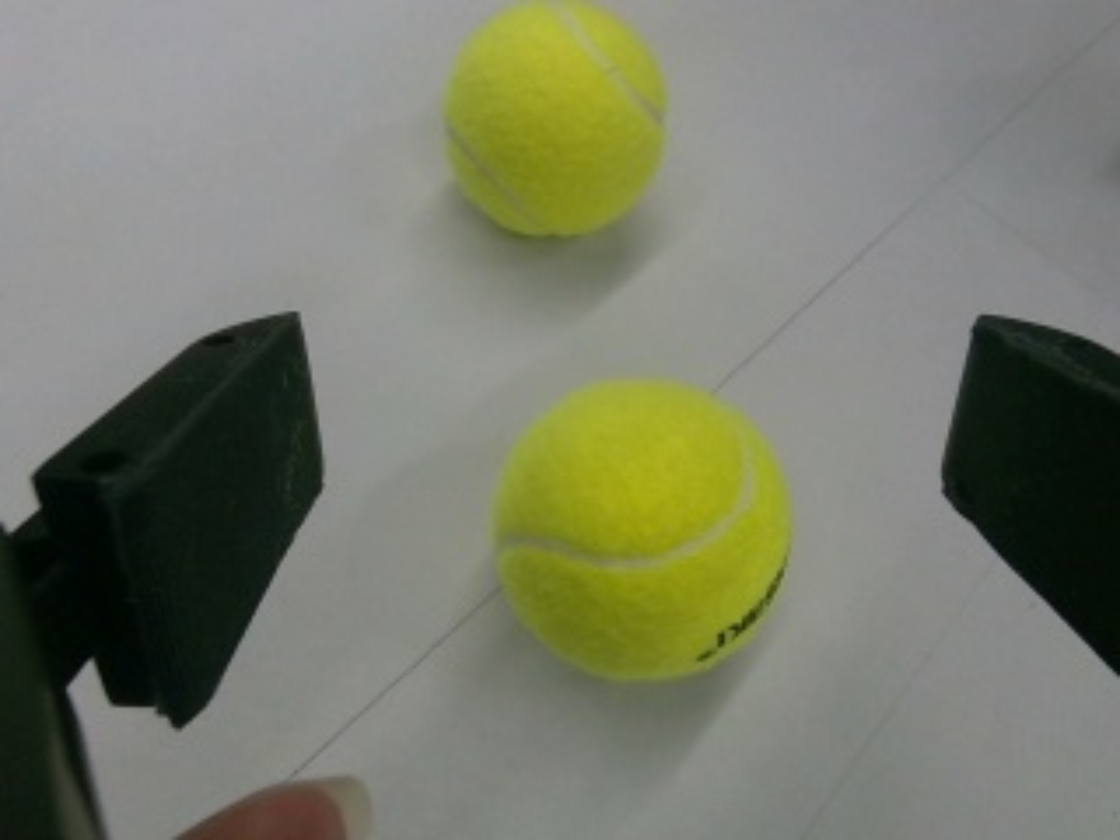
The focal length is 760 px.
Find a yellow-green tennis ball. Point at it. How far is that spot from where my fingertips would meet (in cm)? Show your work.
Where the fingertips would meet: pixel (617, 387), depth ≈ 10.8 cm
Yellow-green tennis ball: pixel (554, 96), depth ≈ 19.9 cm
Ahead = object depth − fingertip depth = 19.9 − 10.8 = 9.1 cm
Right of the fingertips ≈ -1.2 cm
Down from the fingertips ≈ -8.0 cm
Distance = √(ahead² + right² + down²) = √(9.1² + (-1.2)² + (-8.0)²) = 12.2 cm
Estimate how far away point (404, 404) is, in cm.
21.3
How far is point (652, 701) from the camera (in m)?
0.19
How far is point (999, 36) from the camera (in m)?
0.35
